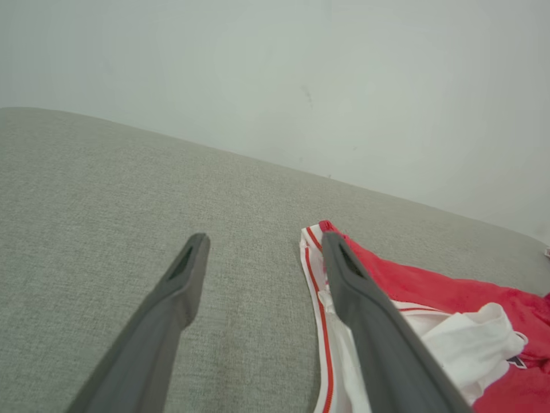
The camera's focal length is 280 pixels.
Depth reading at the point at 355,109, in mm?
About 661 millimeters
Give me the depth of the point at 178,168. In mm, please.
About 317 millimeters
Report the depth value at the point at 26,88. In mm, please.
About 575 millimeters
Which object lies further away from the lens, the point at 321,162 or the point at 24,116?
The point at 321,162
